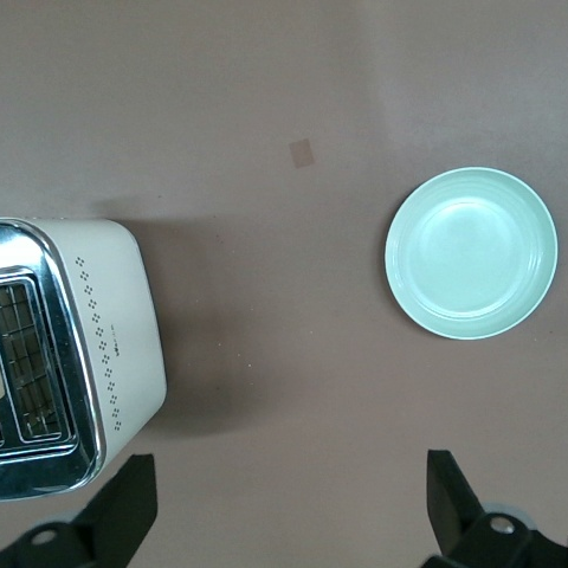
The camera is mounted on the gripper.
Prompt: Along the approach direction, how far is the toaster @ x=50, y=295 past the fingertips?
Response: 0.219 m

Prompt: State the lateral offset of the toaster with respect to the gripper tips.
Response: Left by 0.218 m

Prompt: Give the two-axis move, ignoring depth, that centers the gripper on the green plate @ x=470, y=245.
Response: Right by 0.184 m; up by 0.080 m

Prompt: How far is the green plate beyond where the jaws currently end, along the gripper axis?
Response: 0.388 m

Prompt: In the wrist cam, what up/down offset separates the end effector's pointing axis from the toaster?
Response: Up by 0.038 m

